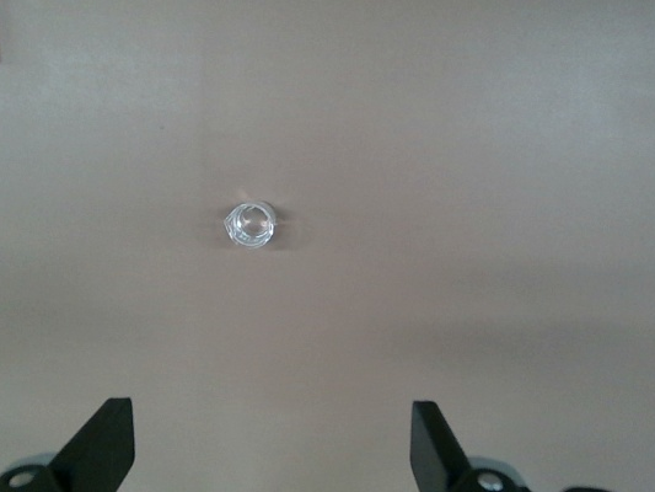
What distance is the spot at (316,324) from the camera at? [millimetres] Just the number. 585
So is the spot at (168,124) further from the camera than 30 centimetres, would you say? yes
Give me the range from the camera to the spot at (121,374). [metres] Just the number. 0.593
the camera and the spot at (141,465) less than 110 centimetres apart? yes
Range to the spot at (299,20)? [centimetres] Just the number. 51.5
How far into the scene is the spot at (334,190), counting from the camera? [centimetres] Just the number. 55.3
